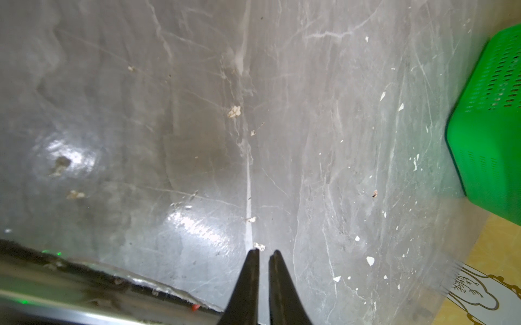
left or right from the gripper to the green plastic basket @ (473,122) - Right
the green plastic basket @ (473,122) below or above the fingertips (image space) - Above
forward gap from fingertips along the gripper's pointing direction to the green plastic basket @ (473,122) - 19.6 cm
